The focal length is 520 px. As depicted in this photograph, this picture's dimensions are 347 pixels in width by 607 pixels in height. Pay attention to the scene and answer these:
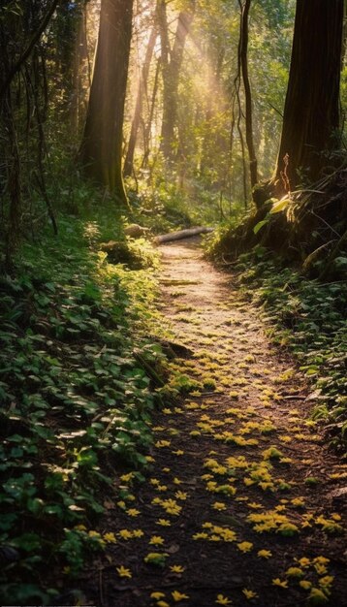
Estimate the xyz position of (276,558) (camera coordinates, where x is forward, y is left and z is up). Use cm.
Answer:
(280, -56, -138)

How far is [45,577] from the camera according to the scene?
2.37m

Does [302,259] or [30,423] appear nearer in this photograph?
[30,423]

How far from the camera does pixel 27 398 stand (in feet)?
11.2

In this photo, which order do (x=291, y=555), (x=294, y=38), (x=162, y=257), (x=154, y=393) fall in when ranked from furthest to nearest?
1. (x=162, y=257)
2. (x=294, y=38)
3. (x=154, y=393)
4. (x=291, y=555)

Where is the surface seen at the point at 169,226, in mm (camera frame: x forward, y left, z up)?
(15430, 130, 2303)

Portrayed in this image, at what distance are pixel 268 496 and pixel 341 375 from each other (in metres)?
1.66

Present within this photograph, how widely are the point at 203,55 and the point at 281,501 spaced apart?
3512cm

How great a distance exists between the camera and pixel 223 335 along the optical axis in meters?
6.29

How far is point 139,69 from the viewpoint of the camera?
18.8 meters

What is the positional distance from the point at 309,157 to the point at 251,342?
3.82m

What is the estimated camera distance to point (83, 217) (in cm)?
1004

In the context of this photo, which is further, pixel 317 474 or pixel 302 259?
pixel 302 259

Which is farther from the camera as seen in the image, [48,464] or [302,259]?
[302,259]

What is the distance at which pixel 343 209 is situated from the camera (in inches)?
288

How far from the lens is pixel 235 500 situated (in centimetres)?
328

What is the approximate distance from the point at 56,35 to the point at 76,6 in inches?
67.6

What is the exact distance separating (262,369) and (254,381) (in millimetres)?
283

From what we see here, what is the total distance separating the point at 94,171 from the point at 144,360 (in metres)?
8.37

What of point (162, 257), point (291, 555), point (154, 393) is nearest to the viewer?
point (291, 555)

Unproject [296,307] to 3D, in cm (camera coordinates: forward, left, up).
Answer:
(629, -149, -5)

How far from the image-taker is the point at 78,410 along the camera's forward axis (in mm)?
3645

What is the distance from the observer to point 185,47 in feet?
111
